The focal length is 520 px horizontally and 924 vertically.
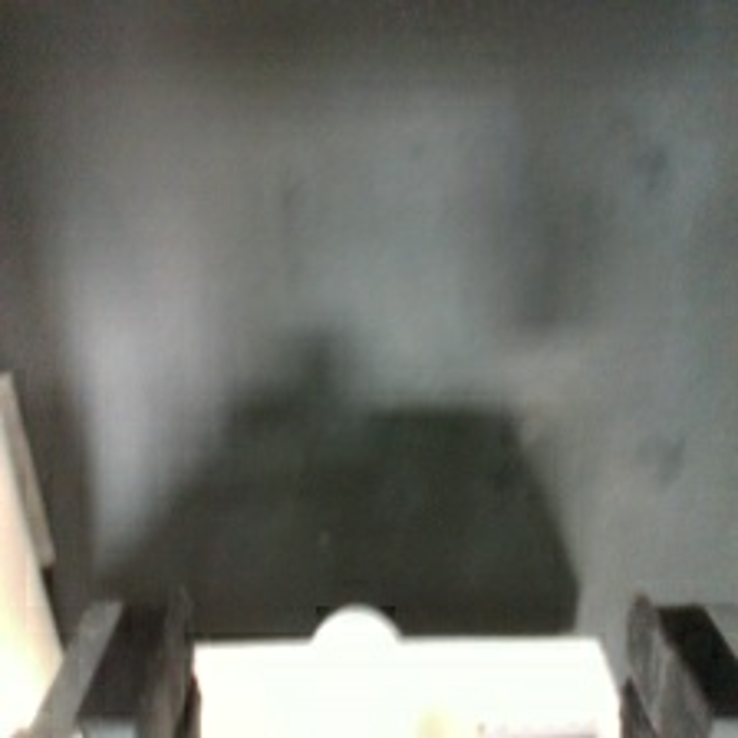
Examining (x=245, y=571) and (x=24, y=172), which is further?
(x=245, y=571)

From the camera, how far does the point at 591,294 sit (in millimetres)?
102

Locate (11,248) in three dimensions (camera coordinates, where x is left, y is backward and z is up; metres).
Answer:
(0.064, -0.091, 0.011)

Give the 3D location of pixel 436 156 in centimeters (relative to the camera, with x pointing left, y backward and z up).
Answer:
(-1.1, -9.3, 2.1)

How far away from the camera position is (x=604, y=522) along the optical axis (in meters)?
0.12

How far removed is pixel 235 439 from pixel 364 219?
3.6 centimetres

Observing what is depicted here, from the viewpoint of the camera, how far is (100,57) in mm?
85

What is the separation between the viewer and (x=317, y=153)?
0.09m

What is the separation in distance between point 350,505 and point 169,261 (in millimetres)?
45

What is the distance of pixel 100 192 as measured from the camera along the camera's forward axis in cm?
9.0

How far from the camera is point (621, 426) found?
0.361 feet

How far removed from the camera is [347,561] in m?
0.11

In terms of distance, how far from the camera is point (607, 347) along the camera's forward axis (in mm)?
105

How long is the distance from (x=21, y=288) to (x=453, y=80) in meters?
0.08

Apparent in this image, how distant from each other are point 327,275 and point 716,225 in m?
0.07

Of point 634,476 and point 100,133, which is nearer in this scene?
point 100,133

